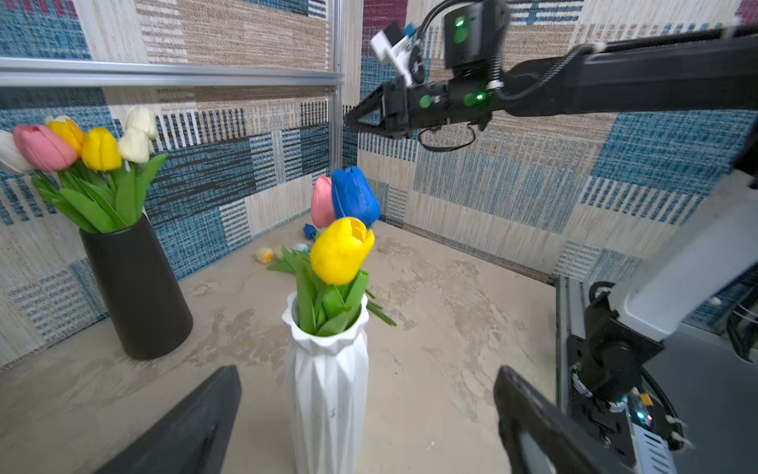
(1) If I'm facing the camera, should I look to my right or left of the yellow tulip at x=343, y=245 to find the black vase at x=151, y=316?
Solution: right
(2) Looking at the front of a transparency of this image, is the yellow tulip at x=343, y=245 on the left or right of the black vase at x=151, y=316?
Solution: right
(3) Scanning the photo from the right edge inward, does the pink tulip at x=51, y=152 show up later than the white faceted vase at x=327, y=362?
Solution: yes
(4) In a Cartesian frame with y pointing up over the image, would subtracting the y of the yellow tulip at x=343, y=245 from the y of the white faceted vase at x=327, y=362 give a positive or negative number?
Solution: negative
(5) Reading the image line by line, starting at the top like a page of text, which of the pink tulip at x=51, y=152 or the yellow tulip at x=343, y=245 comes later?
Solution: the yellow tulip
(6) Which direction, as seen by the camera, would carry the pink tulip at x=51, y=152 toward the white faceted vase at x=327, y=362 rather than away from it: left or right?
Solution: right
